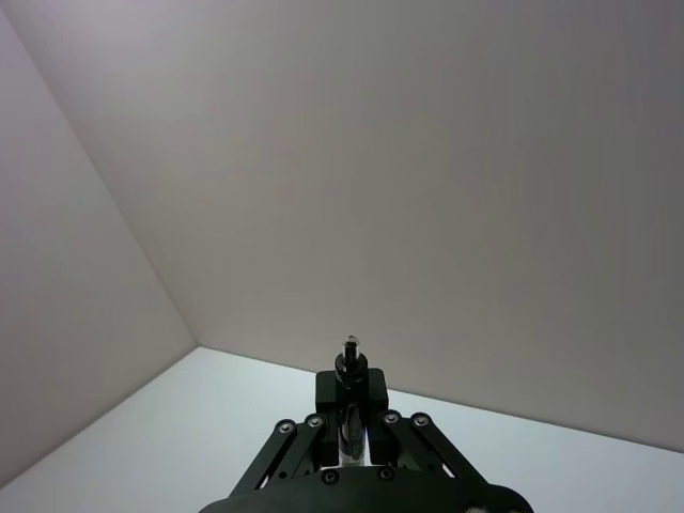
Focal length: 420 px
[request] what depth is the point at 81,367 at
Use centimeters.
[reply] 81.1 centimeters
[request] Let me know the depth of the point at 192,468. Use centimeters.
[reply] 60.2 centimeters
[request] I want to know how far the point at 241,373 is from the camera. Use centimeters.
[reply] 79.6 centimeters
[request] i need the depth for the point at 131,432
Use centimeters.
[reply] 76.1 centimeters
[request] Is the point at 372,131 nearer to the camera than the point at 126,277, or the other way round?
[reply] the point at 372,131
